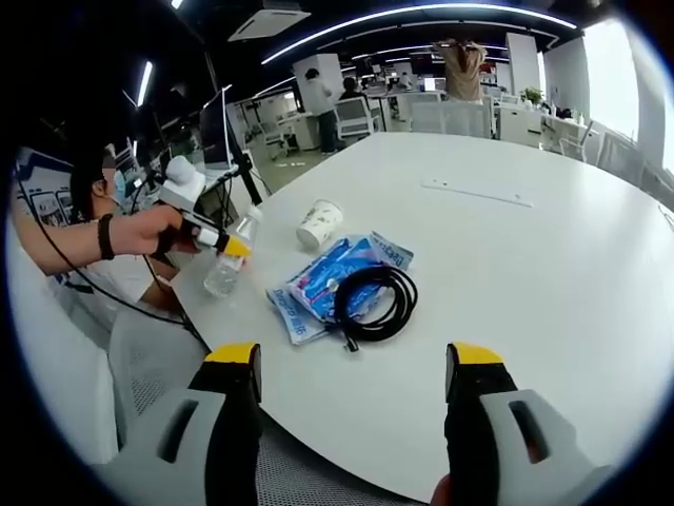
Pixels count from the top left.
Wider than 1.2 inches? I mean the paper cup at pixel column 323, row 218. yes
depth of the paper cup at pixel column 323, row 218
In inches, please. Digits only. 16.2
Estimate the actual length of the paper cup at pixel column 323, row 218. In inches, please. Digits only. 3.8
